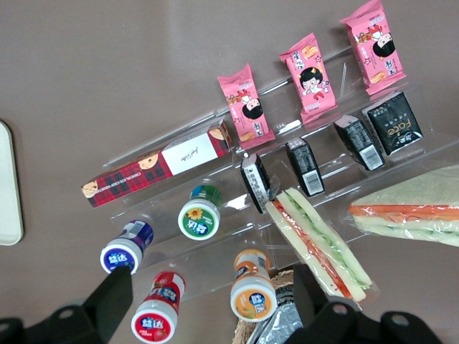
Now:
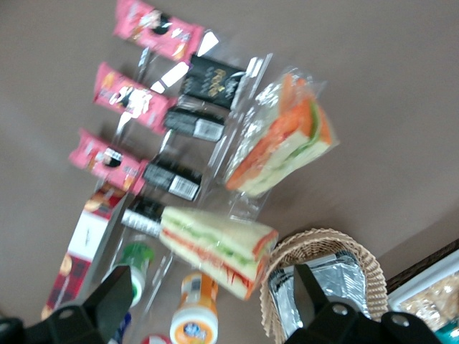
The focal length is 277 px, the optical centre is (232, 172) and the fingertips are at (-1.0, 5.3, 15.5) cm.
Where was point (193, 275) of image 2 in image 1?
[259, 252]
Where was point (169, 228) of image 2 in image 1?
[287, 206]
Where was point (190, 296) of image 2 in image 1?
[259, 269]
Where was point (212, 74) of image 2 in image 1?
[402, 119]
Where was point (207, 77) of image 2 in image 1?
[399, 118]
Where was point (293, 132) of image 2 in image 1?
out of view
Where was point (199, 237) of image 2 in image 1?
[318, 234]
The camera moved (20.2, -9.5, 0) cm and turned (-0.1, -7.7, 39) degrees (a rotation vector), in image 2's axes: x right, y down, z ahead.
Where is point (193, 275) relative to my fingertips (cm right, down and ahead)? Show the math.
In image 1: (259, 252)
Lens distortion: small
Corrected for the turn = (259, 252) rotated by (0.1, 7.7, -39) degrees = (341, 206)
Shift in x = 341 − 193 = 148 px
Pixels from centre = 341 − 232 = 109 px
Depth = (focal length × move right − pixels from centre × move ahead) / shift = (277 × 20.2 − 109 × 0) / 148 = (5595.4 − 0) / 148 = 5595.4 / 148 = 37.8 cm
Right of the camera ≈ -5.4 cm
Down from the camera ≈ 14.2 cm
From the fingertips = (right, down, depth) − fingertips = (-5.4, 14.2, 37.8) − (-1.0, 5.3, 15.5) = (-4.4, 8.9, 22.3) cm
Would the fingertips close on that exact spot? no
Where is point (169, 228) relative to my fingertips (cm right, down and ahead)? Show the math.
In image 1: (287, 206)
Lens distortion: small
Corrected for the turn = (287, 206) rotated by (0.1, 7.7, -39) degrees = (334, 150)
Shift in x = 334 − 169 = 165 px
Pixels from centre = 334 − 232 = 102 px
Depth = (focal length × move right − pixels from centre × move ahead) / shift = (277 × 20.2 − 102 × 0) / 165 = (5595.4 − 0) / 165 = 5595.4 / 165 = 33.9 cm
Right of the camera = (x − centre x) × depth / focal length = (169 − 232) × 33.9 / 277 = -7.7 cm
Down from the camera = (y − centre y) × depth / focal length = (228 − 172) × 33.9 / 277 = 6.9 cm
From the fingertips = (right, down, depth) − fingertips = (-7.7, 6.9, 33.9) − (-1.0, 5.3, 15.5) = (-6.7, 1.6, 18.4) cm
Would the fingertips close on that exact spot? no
